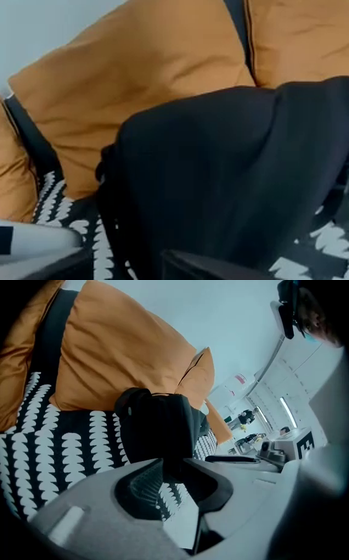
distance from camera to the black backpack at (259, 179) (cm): 18
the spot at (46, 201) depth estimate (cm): 40
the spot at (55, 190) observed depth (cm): 43
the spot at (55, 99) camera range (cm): 33
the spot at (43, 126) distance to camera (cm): 36
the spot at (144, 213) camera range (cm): 14
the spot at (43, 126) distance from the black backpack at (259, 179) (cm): 43
